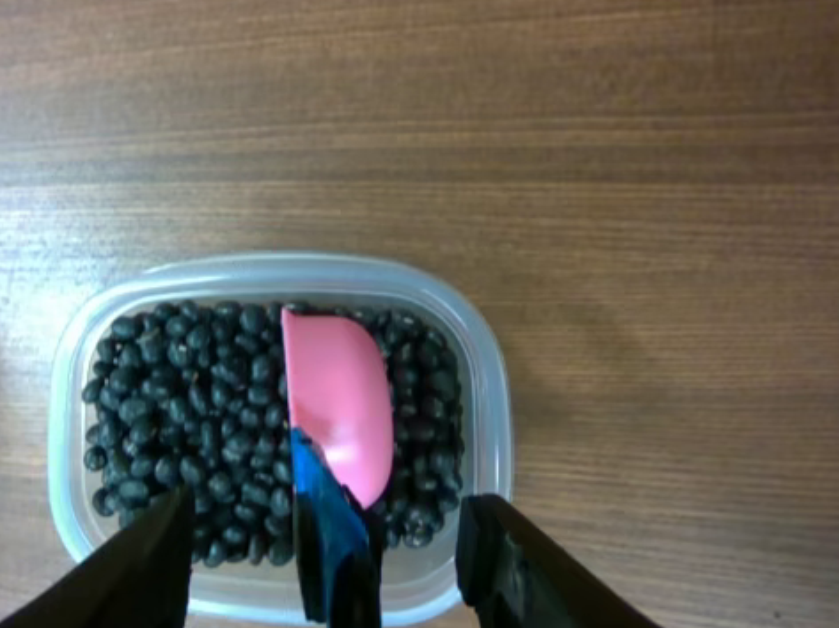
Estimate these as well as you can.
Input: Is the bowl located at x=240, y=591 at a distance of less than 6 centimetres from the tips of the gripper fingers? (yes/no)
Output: No.
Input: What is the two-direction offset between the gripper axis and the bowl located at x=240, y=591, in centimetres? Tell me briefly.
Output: It's 3.2 centimetres left and 9.7 centimetres down.
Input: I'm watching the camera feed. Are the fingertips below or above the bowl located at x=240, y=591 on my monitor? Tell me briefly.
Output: The fingertips appear above the bowl located at x=240, y=591 in the picture.
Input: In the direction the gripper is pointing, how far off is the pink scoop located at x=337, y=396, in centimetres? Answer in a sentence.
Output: Along the gripper's pointing direction, the pink scoop located at x=337, y=396 lies ahead of the fingertips by 8.5 centimetres.
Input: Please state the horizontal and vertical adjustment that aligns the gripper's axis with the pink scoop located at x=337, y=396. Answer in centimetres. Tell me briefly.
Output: Move the gripper 0.1 centimetres right and 3.2 centimetres down.
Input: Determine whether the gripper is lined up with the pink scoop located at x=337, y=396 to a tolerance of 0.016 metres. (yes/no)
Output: No.
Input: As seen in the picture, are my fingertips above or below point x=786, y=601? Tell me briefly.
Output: The fingertips appear above point x=786, y=601 in the picture.
